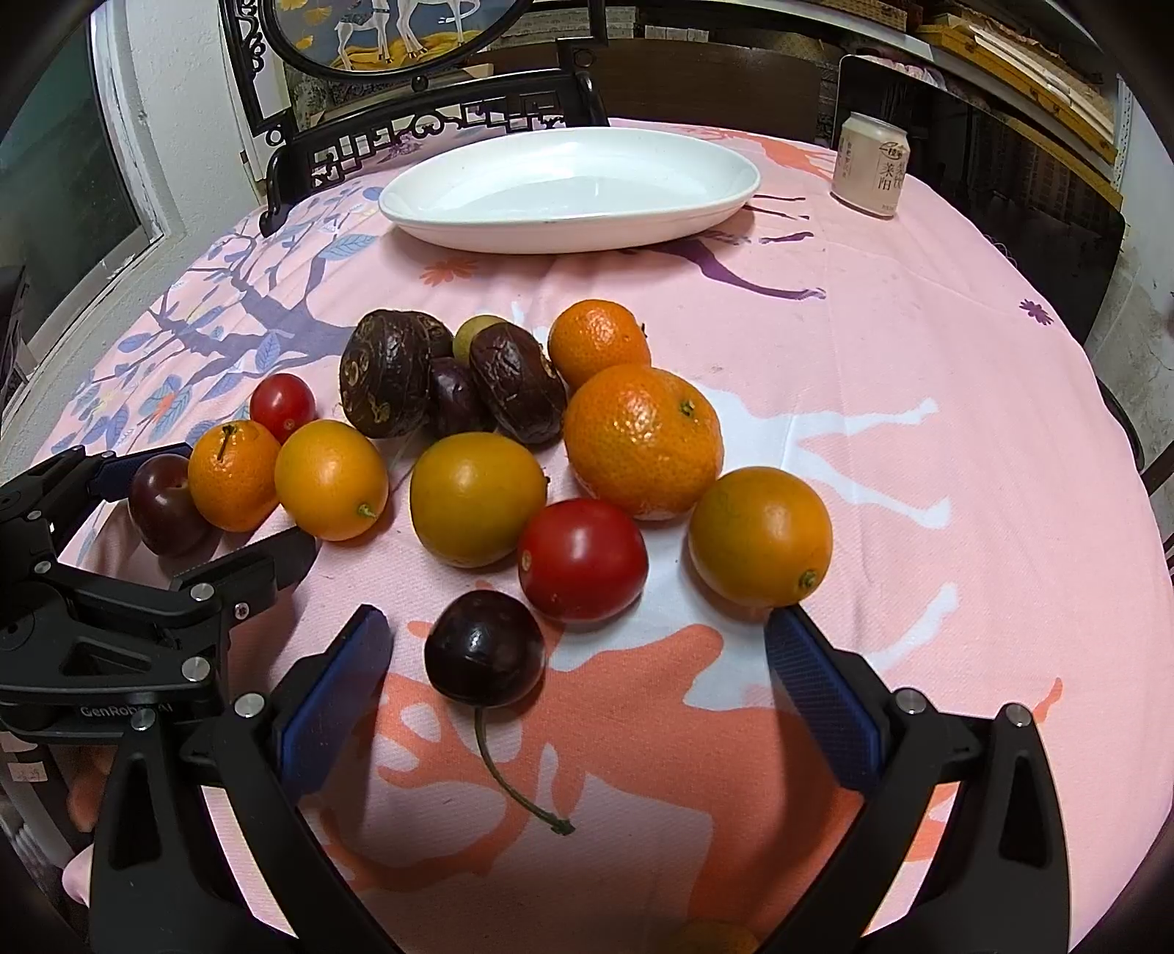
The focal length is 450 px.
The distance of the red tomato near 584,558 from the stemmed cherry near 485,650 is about 2.9 cm.
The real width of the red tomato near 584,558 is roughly 3.0 cm.
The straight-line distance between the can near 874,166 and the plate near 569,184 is 25.8 cm.
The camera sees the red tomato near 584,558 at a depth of 9.8 cm.
